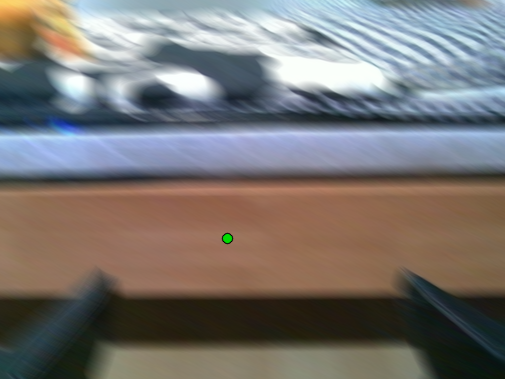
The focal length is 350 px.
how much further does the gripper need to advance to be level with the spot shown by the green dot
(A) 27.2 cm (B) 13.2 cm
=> A
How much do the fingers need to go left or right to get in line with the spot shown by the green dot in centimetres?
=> 0.7 cm left
